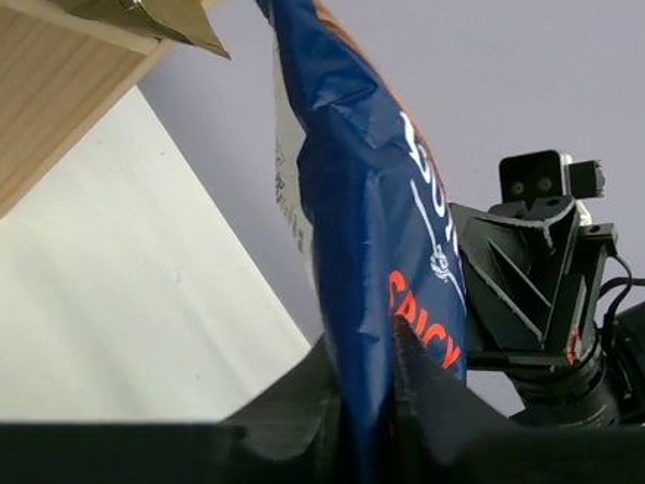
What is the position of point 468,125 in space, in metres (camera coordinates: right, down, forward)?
(0.200, -0.159, 0.770)

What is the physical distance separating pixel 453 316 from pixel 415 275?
0.92 inches

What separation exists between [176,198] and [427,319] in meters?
0.662

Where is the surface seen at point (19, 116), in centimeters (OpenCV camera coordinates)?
(-23.7, -9.8, 47.5)

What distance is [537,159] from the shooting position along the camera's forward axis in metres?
0.344

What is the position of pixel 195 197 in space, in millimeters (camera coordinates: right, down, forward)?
(-171, -61, 806)

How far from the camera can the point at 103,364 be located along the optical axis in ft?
1.624

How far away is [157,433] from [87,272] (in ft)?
1.815

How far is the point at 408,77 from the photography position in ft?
2.604

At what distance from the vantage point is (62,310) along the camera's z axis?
19.60 inches

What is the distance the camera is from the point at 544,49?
730 mm

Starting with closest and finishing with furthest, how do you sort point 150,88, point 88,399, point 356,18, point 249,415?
point 249,415 < point 88,399 < point 356,18 < point 150,88

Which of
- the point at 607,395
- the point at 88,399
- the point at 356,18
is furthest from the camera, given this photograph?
the point at 356,18

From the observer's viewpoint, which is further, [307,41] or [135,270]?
[135,270]

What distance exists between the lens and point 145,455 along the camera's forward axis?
35mm

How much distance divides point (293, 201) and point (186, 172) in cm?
74.2

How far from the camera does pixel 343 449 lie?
89 millimetres

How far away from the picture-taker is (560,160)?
33.6 cm

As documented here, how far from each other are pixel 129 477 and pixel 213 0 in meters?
0.431

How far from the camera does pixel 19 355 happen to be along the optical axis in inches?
17.29

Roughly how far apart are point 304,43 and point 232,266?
652 millimetres

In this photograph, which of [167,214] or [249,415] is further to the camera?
[167,214]
